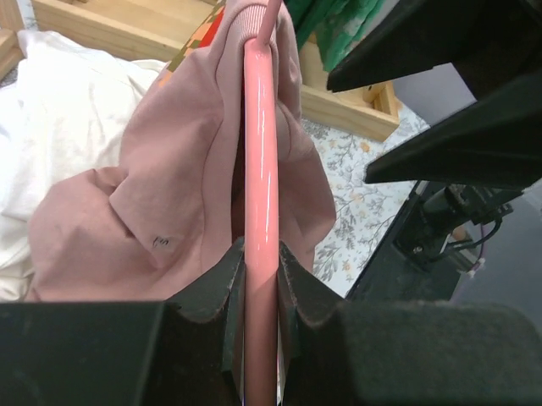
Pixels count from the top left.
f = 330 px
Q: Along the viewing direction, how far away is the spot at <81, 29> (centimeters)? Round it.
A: 45 centimeters
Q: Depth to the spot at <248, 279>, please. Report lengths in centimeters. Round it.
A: 11 centimeters
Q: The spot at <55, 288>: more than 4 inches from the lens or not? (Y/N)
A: Y
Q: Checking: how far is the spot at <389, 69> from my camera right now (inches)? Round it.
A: 7 inches
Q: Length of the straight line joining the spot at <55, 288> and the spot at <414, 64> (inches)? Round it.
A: 10 inches
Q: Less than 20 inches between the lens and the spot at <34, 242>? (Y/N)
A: Y
